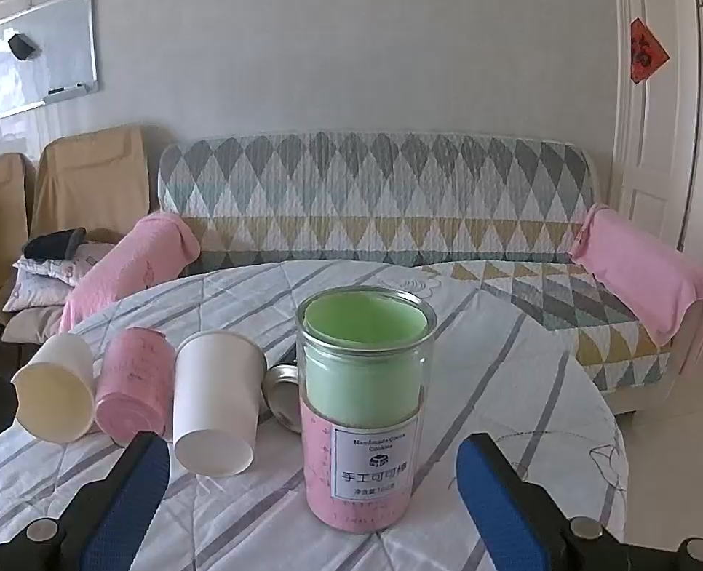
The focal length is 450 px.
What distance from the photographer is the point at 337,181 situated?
1433 mm

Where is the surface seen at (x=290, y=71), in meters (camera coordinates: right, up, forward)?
(-0.200, 0.756, 1.442)

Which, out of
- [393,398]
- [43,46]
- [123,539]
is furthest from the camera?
[43,46]

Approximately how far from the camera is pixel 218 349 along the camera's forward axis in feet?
0.983

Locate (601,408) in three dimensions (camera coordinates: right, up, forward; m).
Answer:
(0.220, -0.101, 0.337)

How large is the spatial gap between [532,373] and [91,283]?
0.929 meters

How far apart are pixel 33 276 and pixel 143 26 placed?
3.174ft

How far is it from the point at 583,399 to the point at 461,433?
12.5 centimetres

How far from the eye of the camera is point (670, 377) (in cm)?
113.4

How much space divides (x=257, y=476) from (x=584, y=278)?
4.673ft

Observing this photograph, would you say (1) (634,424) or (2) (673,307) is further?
(1) (634,424)

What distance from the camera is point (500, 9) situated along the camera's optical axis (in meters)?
1.398

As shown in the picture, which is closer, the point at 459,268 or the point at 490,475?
the point at 490,475

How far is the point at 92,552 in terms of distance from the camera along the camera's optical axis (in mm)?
60

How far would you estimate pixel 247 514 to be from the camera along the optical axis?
0.244 meters

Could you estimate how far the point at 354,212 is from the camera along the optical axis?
1444mm

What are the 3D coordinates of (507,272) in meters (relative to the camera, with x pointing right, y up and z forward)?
(0.520, 0.049, 1.433)

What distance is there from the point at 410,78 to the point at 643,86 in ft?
5.658

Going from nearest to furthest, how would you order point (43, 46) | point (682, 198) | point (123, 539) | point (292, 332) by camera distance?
point (123, 539) < point (292, 332) < point (43, 46) < point (682, 198)

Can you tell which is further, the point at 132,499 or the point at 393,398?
the point at 393,398

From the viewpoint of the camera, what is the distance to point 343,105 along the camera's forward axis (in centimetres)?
151.1

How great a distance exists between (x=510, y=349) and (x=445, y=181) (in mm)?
1137

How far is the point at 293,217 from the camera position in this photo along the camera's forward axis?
142.6cm
